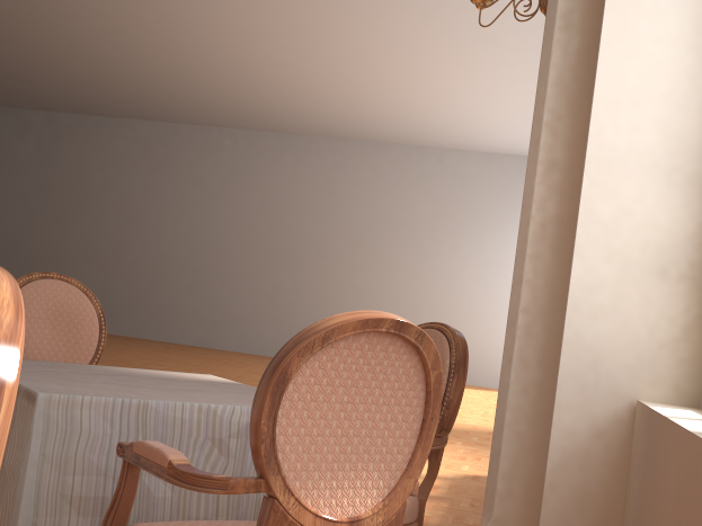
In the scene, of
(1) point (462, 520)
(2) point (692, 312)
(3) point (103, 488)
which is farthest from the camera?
(1) point (462, 520)

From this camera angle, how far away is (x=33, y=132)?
61.9 feet

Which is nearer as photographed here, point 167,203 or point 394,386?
point 394,386

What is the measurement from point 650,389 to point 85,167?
56.5 ft

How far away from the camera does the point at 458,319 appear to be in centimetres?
1714

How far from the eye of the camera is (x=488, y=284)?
17.1m

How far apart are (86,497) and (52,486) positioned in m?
0.08

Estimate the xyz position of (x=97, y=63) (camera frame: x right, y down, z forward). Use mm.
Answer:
(-3606, -2833, 14217)

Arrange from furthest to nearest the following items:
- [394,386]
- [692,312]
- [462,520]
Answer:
1. [462,520]
2. [692,312]
3. [394,386]

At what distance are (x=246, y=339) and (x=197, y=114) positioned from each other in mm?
4043

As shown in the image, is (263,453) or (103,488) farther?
(103,488)

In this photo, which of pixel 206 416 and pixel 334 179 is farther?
pixel 334 179

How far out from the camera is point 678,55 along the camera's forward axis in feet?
8.40

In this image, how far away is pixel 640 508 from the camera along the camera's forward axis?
216 centimetres

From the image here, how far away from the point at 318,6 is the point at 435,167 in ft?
24.4

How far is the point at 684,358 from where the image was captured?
8.21 feet

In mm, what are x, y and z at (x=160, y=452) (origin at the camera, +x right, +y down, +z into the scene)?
(-354, 352, 1839)

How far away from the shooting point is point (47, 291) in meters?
3.28

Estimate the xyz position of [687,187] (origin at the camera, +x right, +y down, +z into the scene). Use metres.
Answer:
(0.85, -0.19, 2.53)

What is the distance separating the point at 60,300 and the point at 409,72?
9.68 m

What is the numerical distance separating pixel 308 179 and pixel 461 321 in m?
3.70

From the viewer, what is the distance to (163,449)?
6.04 feet

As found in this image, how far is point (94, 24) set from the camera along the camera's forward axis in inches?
475
